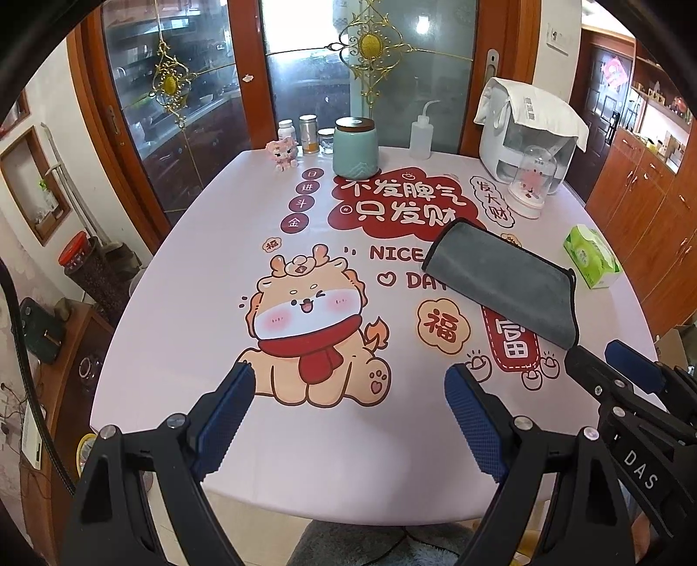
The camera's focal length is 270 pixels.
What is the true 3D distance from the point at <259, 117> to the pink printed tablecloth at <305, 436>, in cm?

85.6

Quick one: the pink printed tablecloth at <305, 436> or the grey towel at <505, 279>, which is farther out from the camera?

grey towel

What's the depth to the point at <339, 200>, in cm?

55.0

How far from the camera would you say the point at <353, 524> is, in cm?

21.9

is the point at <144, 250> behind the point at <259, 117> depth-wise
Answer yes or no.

Yes.

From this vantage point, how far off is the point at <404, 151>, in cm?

70.6

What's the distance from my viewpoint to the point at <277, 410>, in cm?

30.0

